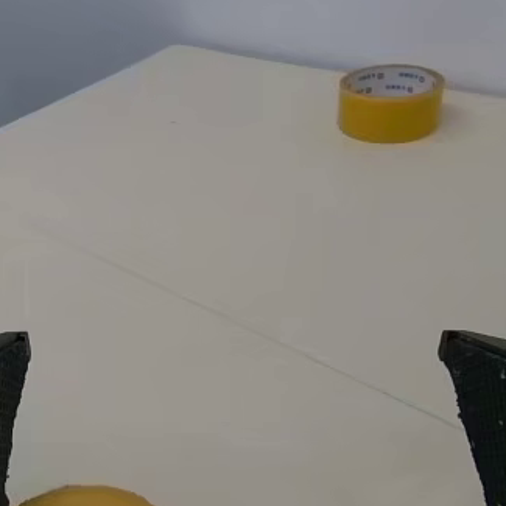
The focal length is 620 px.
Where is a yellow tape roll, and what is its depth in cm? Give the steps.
Pixel: (390, 101)
Edge pixels: (340, 103), (441, 103)
Apparent size = 441 - 340 = 101 px
True size ≈ 8.0 cm
Depth = focal length * true size / apparent size = 620 * 8.0 / 101 = 49.1 cm
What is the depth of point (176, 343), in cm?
35.7
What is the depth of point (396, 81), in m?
0.524
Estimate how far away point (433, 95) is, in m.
0.490
